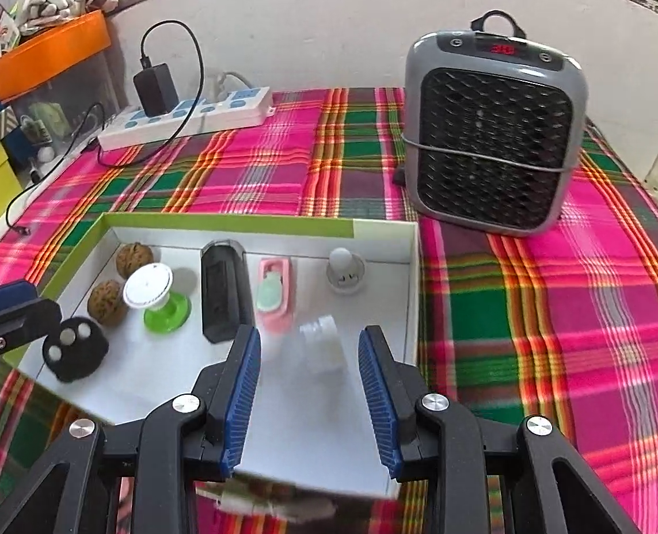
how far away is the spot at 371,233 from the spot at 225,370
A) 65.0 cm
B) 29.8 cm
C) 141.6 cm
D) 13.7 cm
D
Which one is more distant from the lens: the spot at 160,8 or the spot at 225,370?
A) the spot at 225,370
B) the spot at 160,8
B
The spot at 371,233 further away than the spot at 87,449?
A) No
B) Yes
B
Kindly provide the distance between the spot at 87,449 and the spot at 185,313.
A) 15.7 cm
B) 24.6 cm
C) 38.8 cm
A
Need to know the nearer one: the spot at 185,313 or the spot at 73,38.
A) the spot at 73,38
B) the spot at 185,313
B
